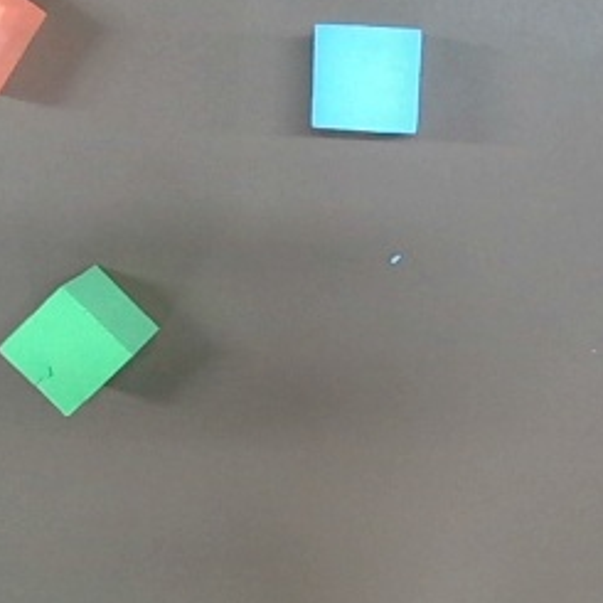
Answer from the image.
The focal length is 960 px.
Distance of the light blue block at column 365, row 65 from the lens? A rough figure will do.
54 centimetres
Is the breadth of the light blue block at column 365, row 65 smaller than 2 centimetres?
nope
